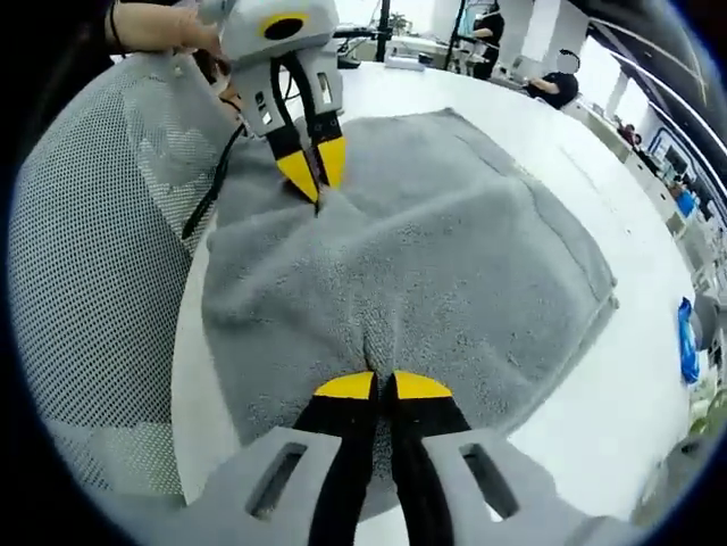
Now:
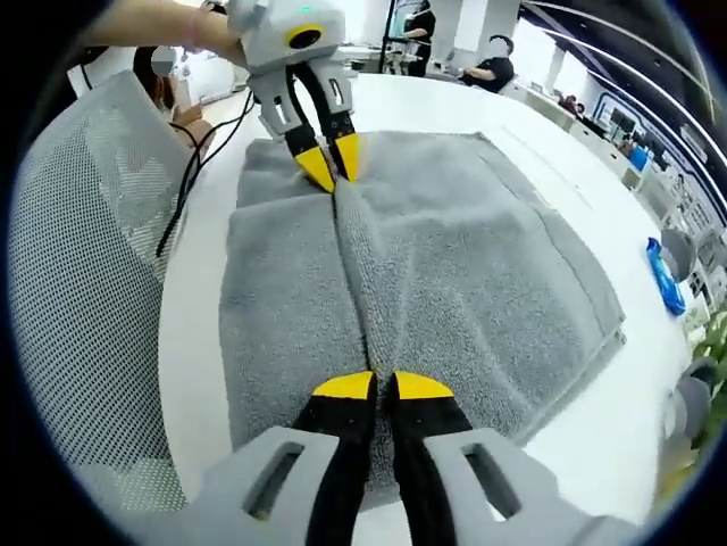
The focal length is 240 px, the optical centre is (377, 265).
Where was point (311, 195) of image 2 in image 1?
moved
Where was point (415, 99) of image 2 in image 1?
[481, 104]
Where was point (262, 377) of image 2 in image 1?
[278, 393]
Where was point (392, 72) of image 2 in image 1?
[456, 70]
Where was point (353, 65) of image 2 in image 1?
[420, 58]
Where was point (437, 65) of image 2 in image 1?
[503, 70]
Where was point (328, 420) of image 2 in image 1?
on the gripper
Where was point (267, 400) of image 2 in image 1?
[278, 417]
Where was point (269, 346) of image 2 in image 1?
[290, 363]
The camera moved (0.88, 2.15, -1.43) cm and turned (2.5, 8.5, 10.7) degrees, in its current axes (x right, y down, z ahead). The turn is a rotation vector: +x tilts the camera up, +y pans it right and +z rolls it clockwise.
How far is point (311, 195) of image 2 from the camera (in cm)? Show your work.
In image 1: it moved, so can't triangulate
Depth by eye ≈ 19.7 cm
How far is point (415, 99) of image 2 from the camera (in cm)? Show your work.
In image 1: (481, 104)
Lens distortion: too large to triangulate
Depth by eye ≈ 43.7 cm
